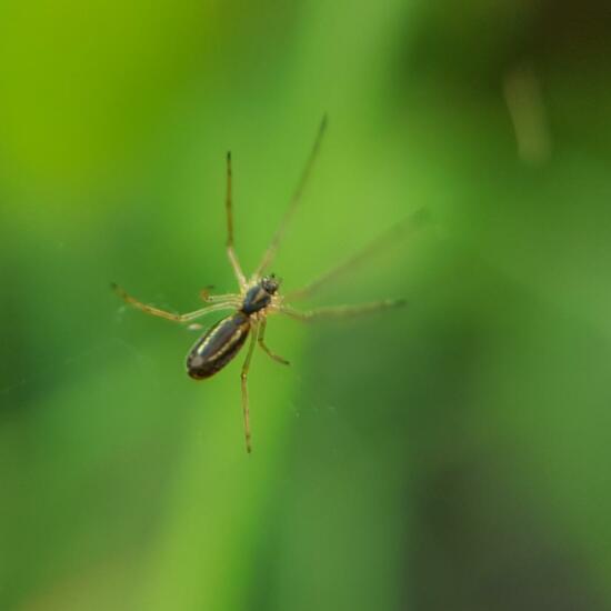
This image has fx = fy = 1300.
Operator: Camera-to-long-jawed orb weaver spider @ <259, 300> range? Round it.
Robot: 0.06 meters
